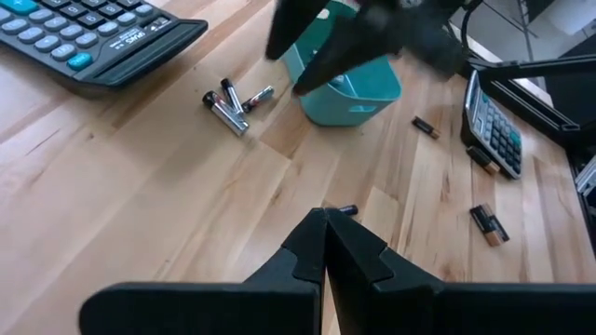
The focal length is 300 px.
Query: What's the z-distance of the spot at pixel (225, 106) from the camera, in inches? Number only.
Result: 11.1
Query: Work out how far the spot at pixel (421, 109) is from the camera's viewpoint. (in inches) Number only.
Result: 17.1
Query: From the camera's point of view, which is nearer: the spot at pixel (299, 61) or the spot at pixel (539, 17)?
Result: spot at pixel (299, 61)
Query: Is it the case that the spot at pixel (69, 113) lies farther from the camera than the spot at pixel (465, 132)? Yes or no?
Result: No
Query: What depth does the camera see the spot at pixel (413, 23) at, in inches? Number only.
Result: 6.1
